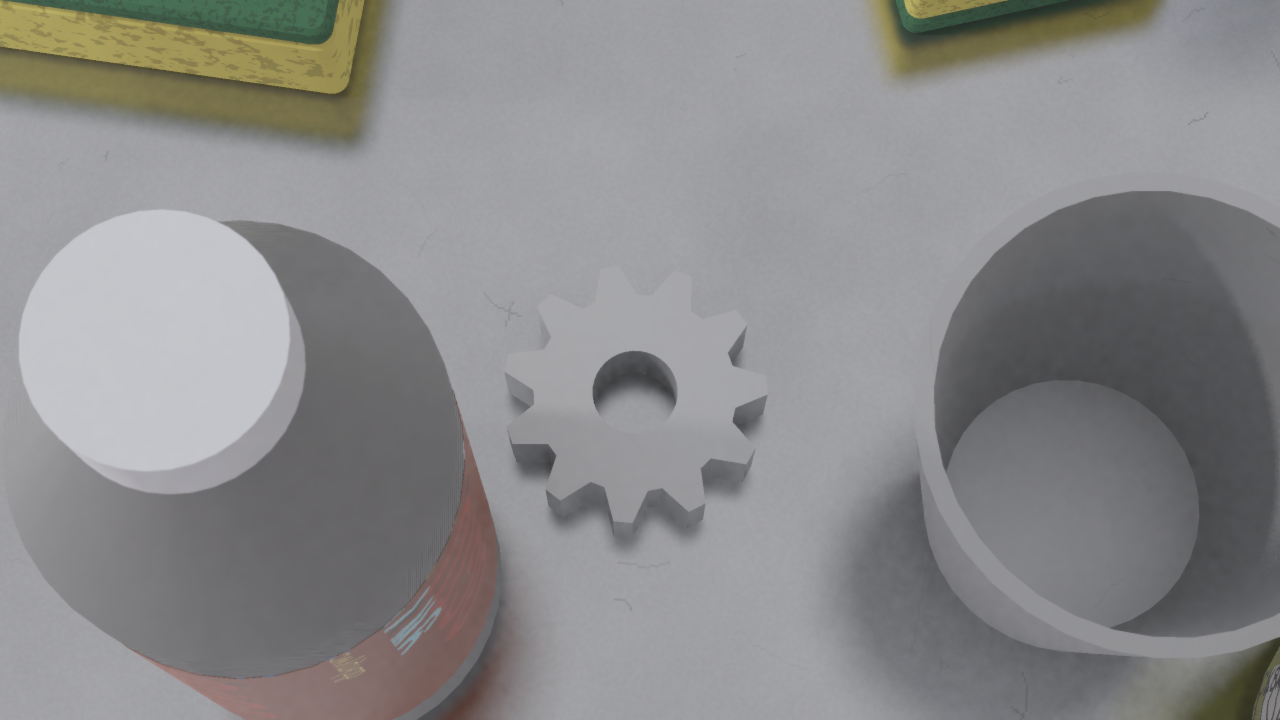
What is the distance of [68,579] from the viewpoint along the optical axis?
0.299 metres

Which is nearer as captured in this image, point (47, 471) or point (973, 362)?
point (47, 471)

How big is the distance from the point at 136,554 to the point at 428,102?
0.173m

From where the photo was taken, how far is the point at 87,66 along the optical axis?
44.3cm

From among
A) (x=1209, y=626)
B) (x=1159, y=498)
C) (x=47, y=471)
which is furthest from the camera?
(x=1159, y=498)

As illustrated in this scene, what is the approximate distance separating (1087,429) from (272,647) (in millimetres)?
178

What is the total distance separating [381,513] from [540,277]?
14.3 cm

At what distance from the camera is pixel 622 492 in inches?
16.04

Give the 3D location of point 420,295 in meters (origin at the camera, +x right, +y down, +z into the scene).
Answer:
(-0.040, -0.012, 0.432)

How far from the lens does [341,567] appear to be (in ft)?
0.968

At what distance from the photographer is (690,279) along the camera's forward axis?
41.7 cm

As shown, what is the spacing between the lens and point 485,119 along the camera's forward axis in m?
0.441

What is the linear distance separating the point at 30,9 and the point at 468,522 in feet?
0.479

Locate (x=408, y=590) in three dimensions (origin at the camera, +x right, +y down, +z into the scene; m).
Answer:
(-0.031, 0.031, 0.314)

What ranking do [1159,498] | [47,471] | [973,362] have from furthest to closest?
[1159,498]
[973,362]
[47,471]

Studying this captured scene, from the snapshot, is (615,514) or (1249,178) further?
(1249,178)

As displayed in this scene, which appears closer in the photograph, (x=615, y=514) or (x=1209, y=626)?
(x=1209, y=626)

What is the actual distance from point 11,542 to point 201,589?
5.67 inches

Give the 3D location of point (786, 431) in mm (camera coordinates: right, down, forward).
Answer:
(27, 13, 426)

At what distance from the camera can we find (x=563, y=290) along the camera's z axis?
0.433m

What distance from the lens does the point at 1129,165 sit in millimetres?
439

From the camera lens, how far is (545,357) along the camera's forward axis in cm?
41.3
